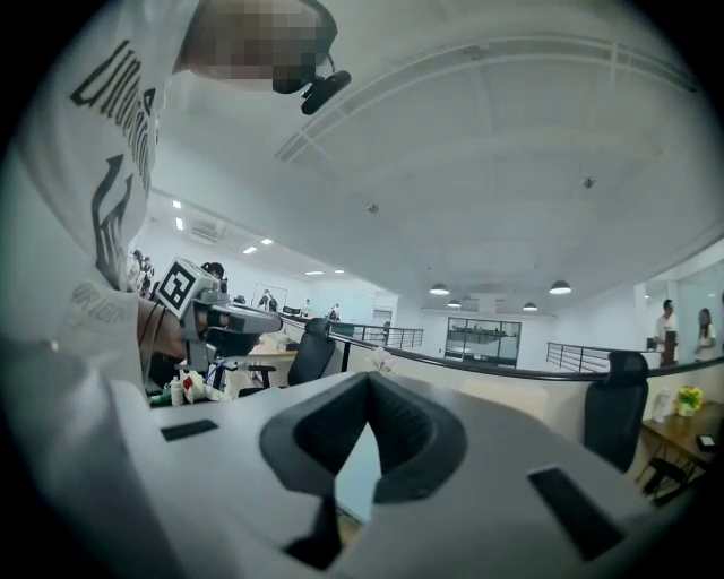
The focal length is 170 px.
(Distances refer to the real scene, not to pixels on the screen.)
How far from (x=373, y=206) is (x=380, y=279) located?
234.5 cm

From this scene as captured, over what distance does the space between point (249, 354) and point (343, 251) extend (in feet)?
8.826

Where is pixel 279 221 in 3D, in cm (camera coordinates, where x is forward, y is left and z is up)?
(238.4, 141.2, 100.5)

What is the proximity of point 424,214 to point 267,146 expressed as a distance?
3.193m

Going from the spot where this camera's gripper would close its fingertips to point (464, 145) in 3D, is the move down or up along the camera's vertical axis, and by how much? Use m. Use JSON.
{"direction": "up", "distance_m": 1.995}

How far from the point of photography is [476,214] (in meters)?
3.069

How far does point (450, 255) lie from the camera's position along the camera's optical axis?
4.804 metres

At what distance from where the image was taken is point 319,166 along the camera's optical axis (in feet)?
8.348

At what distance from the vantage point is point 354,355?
1.273m

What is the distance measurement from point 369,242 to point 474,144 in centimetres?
284.7

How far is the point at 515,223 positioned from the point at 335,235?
3888 mm

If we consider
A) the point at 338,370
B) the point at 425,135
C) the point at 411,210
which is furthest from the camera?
the point at 411,210

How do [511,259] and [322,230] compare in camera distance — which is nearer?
[322,230]

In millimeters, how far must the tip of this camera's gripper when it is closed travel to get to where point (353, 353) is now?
1283

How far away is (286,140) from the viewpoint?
180.5cm

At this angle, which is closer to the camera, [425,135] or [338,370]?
[338,370]

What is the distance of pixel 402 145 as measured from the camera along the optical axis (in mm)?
2009

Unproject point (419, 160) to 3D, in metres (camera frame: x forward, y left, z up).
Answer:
(2.216, -0.755, 1.932)

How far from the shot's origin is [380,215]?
378.5 centimetres

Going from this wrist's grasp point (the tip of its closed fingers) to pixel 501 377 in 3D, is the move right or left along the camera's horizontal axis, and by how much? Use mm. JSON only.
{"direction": "right", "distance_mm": 720}

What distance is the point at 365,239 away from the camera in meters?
3.884

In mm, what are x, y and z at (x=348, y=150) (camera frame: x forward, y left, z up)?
(2205, 326, 2070)

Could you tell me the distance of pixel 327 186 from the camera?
2.884m

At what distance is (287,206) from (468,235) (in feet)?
13.179

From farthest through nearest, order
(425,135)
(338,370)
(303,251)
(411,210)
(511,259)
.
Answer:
(511,259)
(411,210)
(303,251)
(425,135)
(338,370)

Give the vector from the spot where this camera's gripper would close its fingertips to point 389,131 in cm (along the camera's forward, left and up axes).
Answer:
(171.7, -27.1, 213.0)

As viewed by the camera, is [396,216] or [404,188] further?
[396,216]
